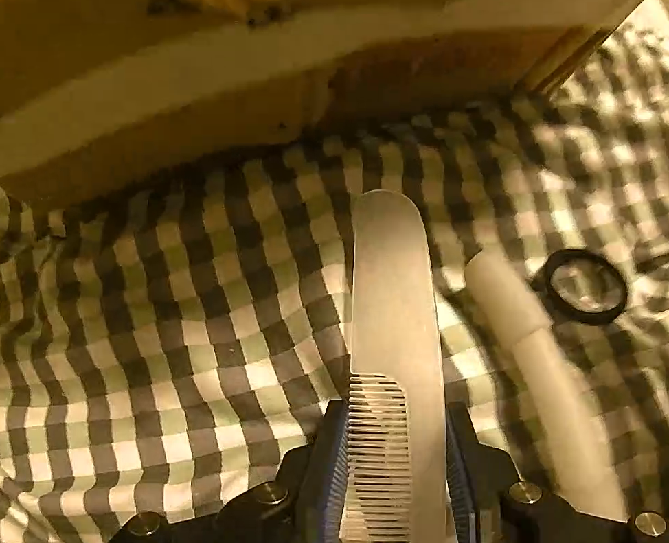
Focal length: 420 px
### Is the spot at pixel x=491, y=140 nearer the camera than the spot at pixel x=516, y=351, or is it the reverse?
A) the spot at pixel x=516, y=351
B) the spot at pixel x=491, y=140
A) the spot at pixel x=516, y=351

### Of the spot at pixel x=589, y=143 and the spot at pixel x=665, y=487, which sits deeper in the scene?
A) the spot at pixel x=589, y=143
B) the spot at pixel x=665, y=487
A) the spot at pixel x=589, y=143

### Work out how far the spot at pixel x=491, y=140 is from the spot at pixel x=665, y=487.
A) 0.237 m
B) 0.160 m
B) 0.160 m

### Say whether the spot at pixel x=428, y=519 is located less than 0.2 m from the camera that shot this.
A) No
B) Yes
B) Yes

